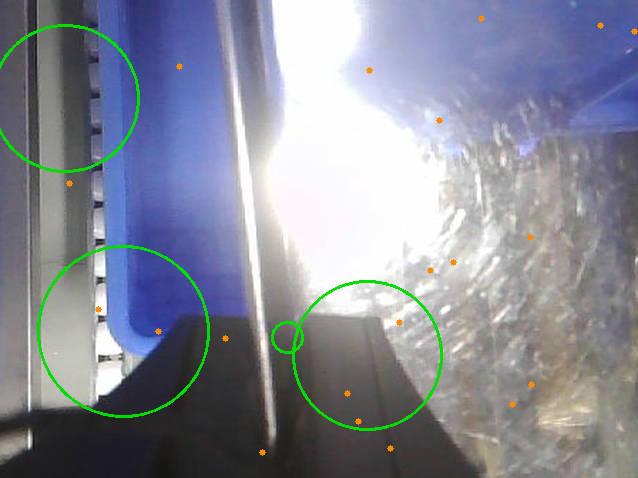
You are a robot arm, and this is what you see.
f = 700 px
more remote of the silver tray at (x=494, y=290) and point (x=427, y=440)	the silver tray at (x=494, y=290)
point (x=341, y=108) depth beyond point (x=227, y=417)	8.3 centimeters
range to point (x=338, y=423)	8.8 centimeters
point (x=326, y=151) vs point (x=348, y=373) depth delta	7.7 centimeters
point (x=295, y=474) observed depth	8.5 centimeters
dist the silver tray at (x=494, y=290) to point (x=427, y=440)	9.7 centimeters
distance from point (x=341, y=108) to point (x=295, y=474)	11.0 centimeters
